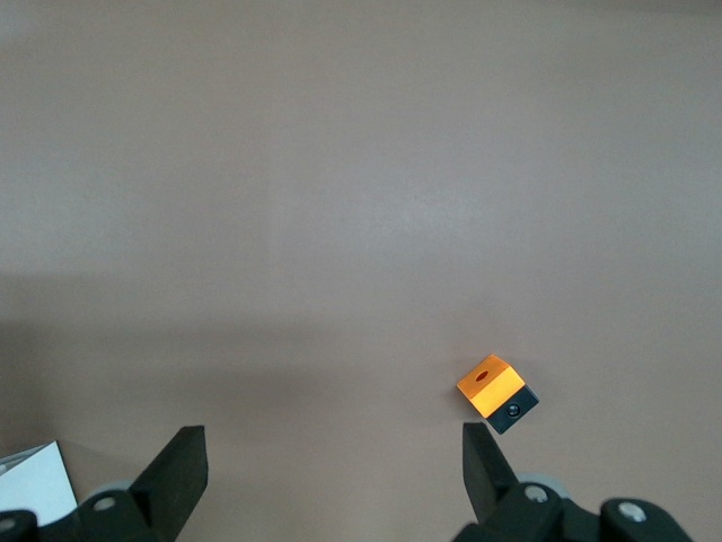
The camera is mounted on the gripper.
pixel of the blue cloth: not in view
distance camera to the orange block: 56.9 cm
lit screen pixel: not in view
